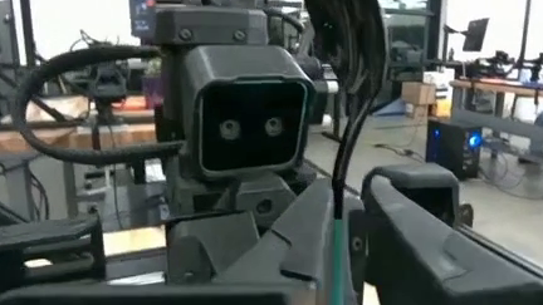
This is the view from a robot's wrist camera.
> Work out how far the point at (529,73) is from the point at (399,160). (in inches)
52.8in
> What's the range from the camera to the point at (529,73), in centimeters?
322.8cm
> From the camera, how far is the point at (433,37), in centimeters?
501.0cm
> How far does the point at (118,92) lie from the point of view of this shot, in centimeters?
141.3cm
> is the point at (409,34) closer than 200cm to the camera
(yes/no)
No
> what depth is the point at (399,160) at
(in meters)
3.536m
